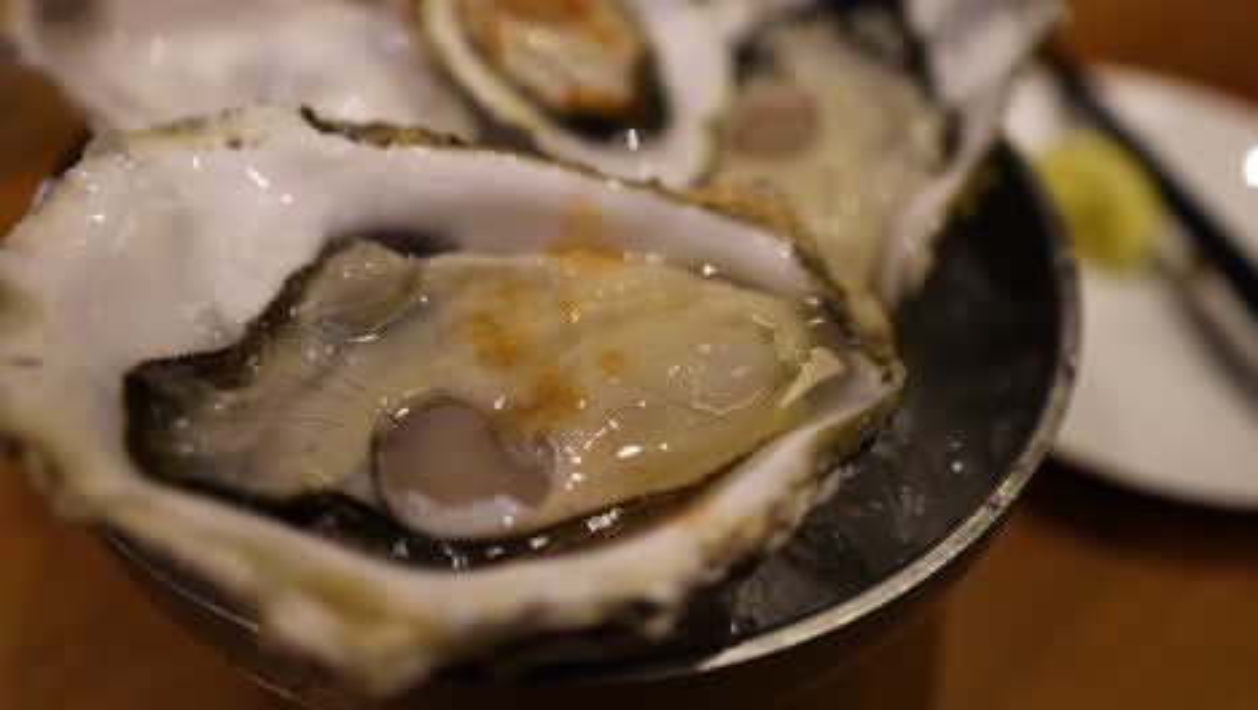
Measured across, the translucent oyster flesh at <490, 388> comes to 3.7 cm.
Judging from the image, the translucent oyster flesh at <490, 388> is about 9.2 cm long.
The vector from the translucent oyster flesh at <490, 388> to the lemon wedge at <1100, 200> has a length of 20.5 cm.
